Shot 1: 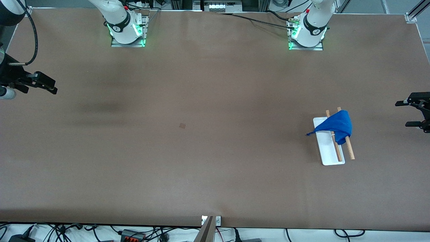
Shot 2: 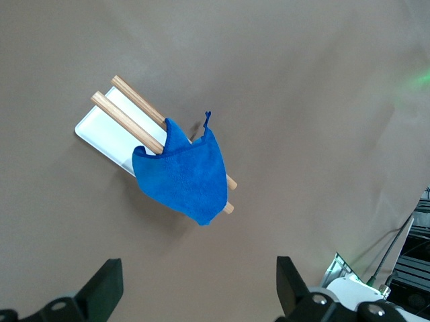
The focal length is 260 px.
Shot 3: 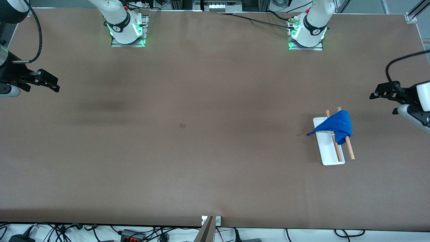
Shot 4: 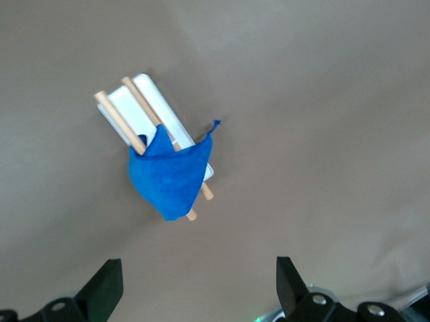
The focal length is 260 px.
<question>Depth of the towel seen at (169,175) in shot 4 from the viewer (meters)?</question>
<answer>About 0.389 meters</answer>
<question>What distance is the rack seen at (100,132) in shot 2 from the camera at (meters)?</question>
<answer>About 0.418 meters</answer>
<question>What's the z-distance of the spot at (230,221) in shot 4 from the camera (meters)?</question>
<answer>About 0.589 meters</answer>
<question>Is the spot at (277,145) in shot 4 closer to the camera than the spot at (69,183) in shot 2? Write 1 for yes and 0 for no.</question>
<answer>0</answer>
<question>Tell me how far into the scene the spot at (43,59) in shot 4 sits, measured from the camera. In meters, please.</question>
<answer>About 0.441 meters</answer>
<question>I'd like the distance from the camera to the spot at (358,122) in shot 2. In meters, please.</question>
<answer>About 0.745 meters</answer>
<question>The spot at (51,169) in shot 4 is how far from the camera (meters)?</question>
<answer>About 0.484 meters</answer>
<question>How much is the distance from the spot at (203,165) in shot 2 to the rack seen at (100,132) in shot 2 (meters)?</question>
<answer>About 0.190 meters</answer>
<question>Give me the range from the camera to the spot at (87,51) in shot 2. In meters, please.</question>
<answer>About 0.415 meters</answer>
